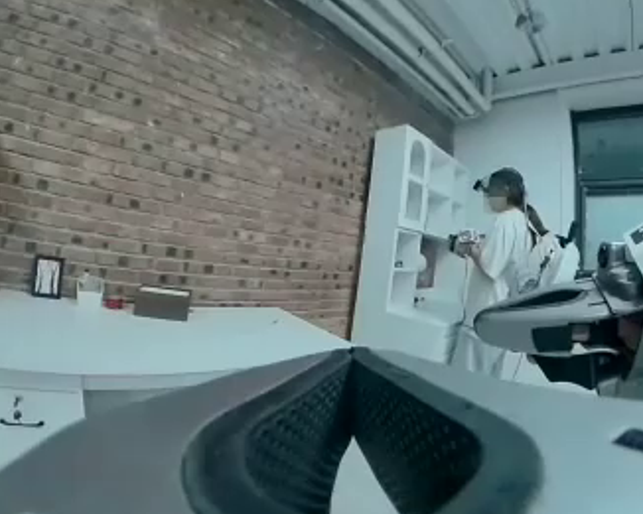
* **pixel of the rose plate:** rose plate not visible
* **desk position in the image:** x=135, y=335
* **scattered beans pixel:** not visible
